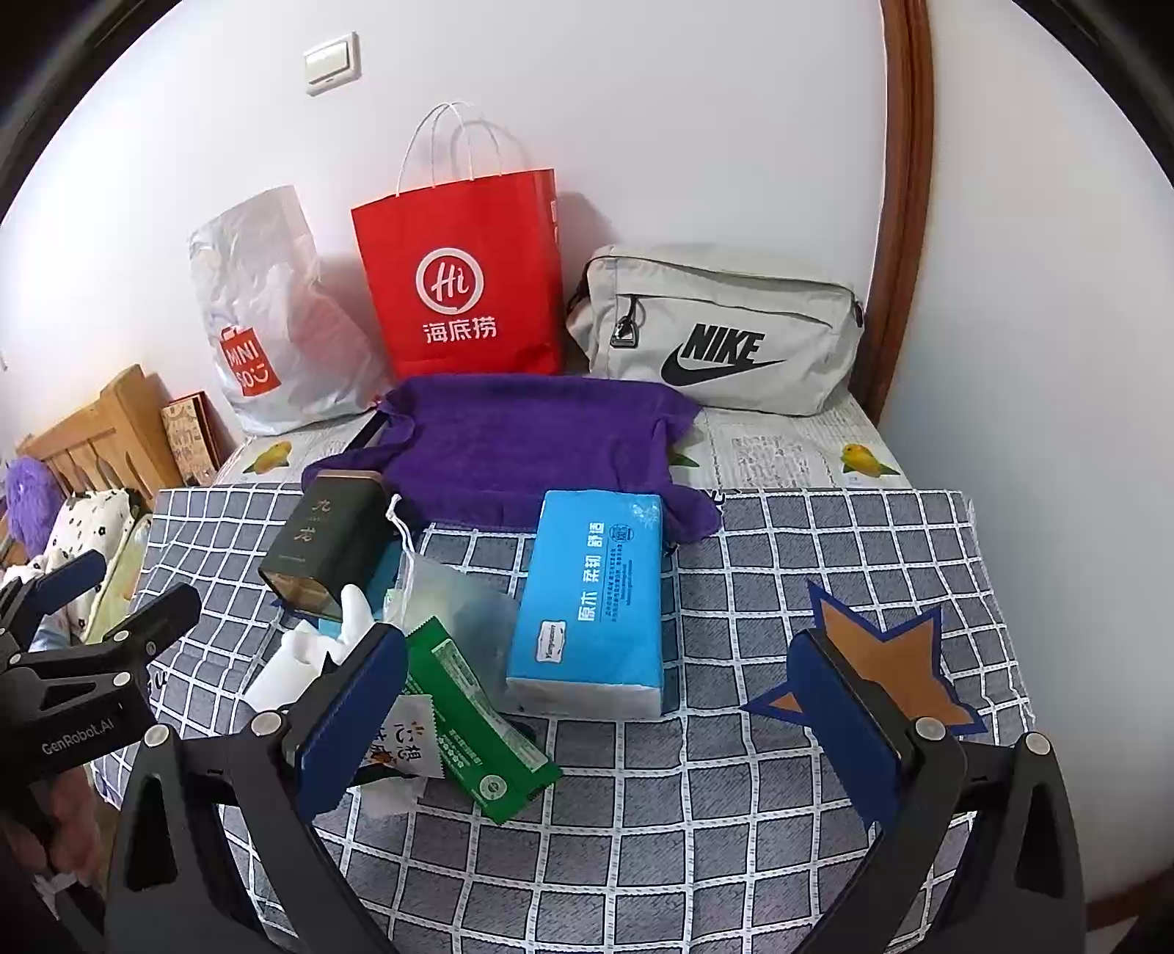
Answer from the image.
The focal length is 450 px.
Q: quick one: does the Miniso plastic bag near <295, 362> move right or left to get to the purple towel near <475, 448>?
Options: right | left
A: right
Q: For a robot that picked up the Miniso plastic bag near <295, 362>, which way would it carry it to reach the green packet, left or right in the frame?
Options: left | right
A: right
Q: With the Miniso plastic bag near <295, 362> as the fixed target, is the tissue pack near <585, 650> moved down or up in the image?
Options: up | down
A: up
Q: Is the tissue pack farther from or closer to the camera than the Nike pouch? State which.
Options: farther | closer
A: closer
Q: Tell me whether the green packet has to head closer to the camera or farther from the camera to reach the purple towel near <475, 448>.
Options: closer | farther
A: farther
Q: In relation to the Nike pouch, is the Miniso plastic bag near <295, 362> right or left in the image?
Options: left | right
A: left
Q: If the robot picked up the green packet and carried it over to the Miniso plastic bag near <295, 362>, would it move up or down in the image?
Options: up | down
A: up
